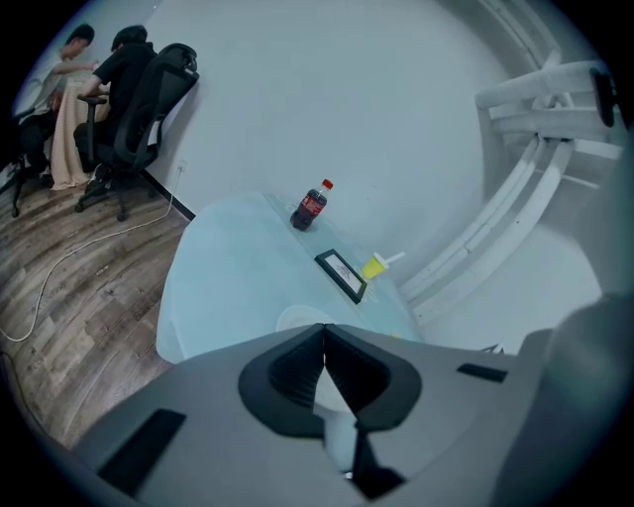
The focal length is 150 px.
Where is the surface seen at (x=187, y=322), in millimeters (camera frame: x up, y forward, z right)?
(-70, 115, -133)

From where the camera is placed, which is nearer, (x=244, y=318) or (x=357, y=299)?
(x=244, y=318)

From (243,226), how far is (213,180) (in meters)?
0.900

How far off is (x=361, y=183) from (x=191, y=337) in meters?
0.897

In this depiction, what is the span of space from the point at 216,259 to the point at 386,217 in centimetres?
89.9

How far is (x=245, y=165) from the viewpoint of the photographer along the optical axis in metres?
0.777

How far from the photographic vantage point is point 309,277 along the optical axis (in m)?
0.304

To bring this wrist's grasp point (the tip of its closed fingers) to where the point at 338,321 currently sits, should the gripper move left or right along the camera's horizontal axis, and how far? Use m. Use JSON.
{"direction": "right", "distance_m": 0.027}

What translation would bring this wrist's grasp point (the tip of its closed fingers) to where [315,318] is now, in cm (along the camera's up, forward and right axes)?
(-4.6, 10.7, -1.4)

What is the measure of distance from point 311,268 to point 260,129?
0.882 meters

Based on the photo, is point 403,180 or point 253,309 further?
point 403,180

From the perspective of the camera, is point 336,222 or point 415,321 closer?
point 415,321

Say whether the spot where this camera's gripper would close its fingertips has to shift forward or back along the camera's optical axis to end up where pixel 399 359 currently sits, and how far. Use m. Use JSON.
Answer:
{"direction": "back", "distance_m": 0.057}

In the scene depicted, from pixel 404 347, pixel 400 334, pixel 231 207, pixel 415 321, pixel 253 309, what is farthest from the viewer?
pixel 415 321

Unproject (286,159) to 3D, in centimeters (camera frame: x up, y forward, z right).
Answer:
(52.6, 74.8, -18.2)

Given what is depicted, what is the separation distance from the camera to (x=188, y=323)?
115mm

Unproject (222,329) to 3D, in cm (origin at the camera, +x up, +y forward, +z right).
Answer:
(-8.2, 13.5, -10.5)

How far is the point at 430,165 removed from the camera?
2.225 feet

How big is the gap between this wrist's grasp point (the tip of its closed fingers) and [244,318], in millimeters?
114

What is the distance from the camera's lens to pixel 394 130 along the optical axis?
24.26 inches

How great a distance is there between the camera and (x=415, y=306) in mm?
595

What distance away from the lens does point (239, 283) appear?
19.0cm

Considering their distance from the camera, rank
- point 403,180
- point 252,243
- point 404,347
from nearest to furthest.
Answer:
1. point 404,347
2. point 252,243
3. point 403,180

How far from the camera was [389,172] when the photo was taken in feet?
2.403

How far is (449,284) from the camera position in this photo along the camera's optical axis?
51.0 cm

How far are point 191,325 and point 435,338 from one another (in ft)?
2.778

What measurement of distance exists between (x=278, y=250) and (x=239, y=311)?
162 millimetres
